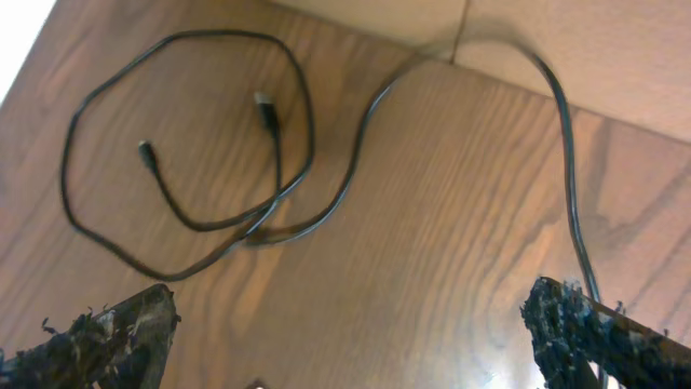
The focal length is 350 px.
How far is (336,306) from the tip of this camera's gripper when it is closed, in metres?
0.194

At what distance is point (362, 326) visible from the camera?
0.274m

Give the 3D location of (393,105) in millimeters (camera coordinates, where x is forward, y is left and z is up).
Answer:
(296, -43, 74)

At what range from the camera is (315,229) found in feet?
0.959

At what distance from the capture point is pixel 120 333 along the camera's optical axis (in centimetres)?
7.1

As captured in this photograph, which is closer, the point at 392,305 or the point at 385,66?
the point at 392,305

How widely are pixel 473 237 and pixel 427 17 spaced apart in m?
0.165

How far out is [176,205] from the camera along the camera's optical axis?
0.319 meters

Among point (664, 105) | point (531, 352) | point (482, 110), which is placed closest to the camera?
point (664, 105)

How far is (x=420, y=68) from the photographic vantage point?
0.296 meters

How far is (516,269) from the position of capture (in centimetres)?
26.0

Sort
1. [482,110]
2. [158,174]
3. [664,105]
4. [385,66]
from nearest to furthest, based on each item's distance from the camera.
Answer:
1. [664,105]
2. [482,110]
3. [385,66]
4. [158,174]

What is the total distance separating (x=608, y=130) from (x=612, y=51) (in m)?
0.088

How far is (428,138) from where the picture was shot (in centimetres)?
28.7

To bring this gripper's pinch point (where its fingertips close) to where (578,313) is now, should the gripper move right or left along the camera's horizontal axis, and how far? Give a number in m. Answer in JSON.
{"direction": "right", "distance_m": 0.053}

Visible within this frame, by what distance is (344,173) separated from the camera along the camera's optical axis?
11.61 inches

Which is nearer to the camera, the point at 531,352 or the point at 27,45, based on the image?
the point at 531,352

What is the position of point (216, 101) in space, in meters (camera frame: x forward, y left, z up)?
(0.329, 0.118, 0.086)

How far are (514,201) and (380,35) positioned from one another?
0.176 meters

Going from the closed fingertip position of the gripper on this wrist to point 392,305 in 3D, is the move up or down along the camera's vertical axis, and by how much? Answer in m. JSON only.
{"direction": "down", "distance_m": 0.053}

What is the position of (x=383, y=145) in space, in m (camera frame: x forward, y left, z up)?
(0.293, -0.035, 0.039)

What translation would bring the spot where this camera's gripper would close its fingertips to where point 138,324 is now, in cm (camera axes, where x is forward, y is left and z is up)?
(-1.7, 4.5, 0.6)

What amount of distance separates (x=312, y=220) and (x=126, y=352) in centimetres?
22.1

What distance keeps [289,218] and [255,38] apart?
0.175 metres

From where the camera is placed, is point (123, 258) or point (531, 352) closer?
point (531, 352)

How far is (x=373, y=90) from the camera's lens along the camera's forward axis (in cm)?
30.1

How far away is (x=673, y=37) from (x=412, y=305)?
0.718ft
